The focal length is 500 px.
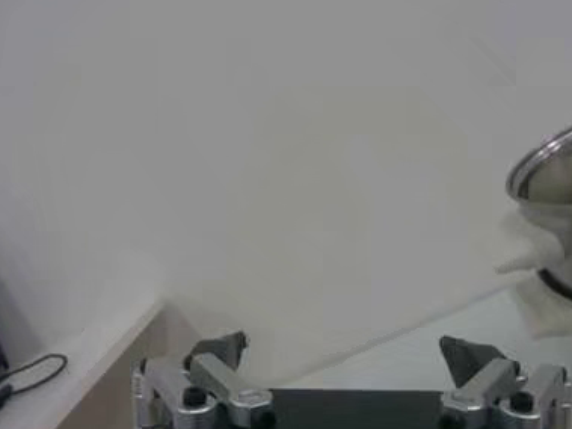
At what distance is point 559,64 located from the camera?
0.615m

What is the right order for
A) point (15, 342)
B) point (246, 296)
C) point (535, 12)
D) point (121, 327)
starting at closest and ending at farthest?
point (535, 12) → point (121, 327) → point (246, 296) → point (15, 342)

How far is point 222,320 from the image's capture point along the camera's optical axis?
75.7cm

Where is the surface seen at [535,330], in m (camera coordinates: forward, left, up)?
(0.354, -0.186, -0.086)

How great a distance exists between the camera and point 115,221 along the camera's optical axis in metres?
0.754

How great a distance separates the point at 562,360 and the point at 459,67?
1.248ft

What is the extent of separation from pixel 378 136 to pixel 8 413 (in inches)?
21.21

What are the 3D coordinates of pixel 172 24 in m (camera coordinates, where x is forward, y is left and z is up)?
(0.689, 0.152, 0.257)

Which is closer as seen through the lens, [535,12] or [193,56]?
[535,12]

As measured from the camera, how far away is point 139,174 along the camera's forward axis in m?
0.735

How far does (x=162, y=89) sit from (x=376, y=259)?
0.383 m

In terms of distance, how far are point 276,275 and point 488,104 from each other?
378 millimetres

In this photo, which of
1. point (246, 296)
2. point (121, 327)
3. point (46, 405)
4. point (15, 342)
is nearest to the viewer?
point (46, 405)

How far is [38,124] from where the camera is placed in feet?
2.440

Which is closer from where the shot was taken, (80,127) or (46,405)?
(46,405)

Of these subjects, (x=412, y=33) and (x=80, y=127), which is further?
(x=80, y=127)

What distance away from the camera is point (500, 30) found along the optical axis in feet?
2.037

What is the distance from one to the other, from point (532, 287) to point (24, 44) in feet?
2.369

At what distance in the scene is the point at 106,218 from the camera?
2.477 ft

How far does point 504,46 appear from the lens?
2.046ft

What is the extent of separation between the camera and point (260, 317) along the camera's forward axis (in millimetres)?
748

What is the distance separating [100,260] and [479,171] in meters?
0.568

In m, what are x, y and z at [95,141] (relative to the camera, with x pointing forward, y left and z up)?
(0.736, 0.271, 0.105)
